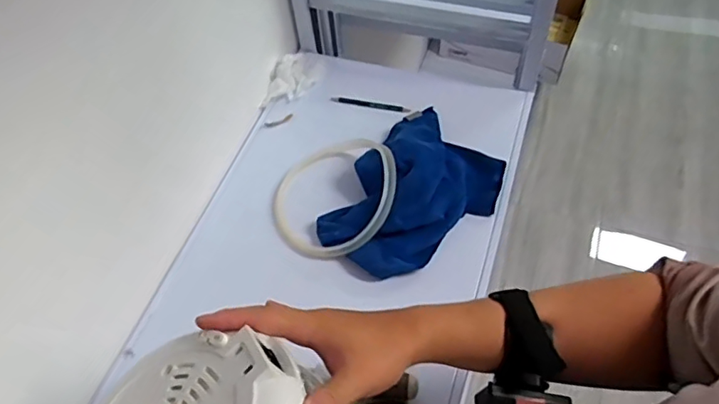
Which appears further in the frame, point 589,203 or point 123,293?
point 589,203

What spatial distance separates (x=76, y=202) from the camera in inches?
29.89

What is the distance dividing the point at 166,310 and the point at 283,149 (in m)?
0.305

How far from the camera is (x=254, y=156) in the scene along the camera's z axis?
0.880m

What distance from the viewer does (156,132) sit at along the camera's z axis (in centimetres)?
78.8

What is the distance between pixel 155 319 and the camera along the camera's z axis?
719 mm

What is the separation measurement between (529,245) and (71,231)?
1.593 m

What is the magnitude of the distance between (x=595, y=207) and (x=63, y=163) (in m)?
1.713

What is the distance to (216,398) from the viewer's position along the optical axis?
1.258 ft

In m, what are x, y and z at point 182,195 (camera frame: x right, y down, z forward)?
(-0.260, -0.009, 0.821)

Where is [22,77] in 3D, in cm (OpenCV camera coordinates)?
(-43.0, -15.9, 71.3)

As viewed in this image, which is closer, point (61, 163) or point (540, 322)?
point (540, 322)

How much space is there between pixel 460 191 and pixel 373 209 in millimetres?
122

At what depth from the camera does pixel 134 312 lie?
0.777 meters

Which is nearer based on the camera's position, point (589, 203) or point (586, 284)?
point (586, 284)

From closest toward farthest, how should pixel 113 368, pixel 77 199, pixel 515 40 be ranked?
pixel 113 368 < pixel 77 199 < pixel 515 40

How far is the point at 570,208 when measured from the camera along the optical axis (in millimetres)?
1950

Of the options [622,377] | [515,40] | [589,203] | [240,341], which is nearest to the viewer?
[240,341]

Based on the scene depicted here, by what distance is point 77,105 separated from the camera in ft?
2.445

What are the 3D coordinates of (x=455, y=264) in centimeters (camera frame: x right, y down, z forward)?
(13.5, 8.8, 78.4)

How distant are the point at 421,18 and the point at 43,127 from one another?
0.577 metres

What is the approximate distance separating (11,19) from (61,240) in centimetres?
28.5

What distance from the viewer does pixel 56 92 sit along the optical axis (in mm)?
733
